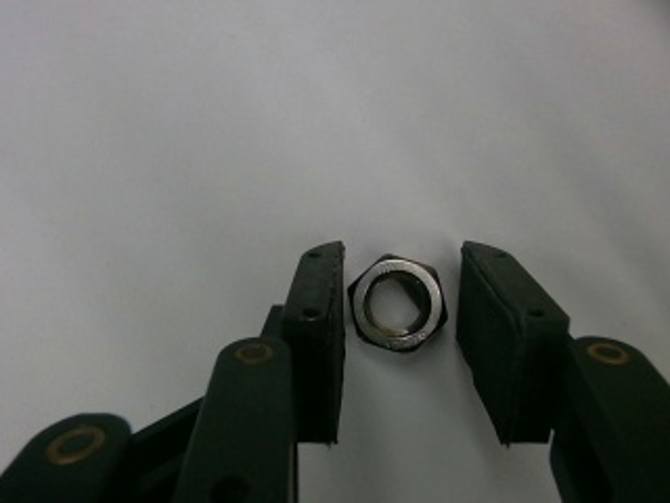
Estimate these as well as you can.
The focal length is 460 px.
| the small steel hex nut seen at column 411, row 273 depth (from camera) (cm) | 8.8 |
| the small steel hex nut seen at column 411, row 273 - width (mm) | 19 |
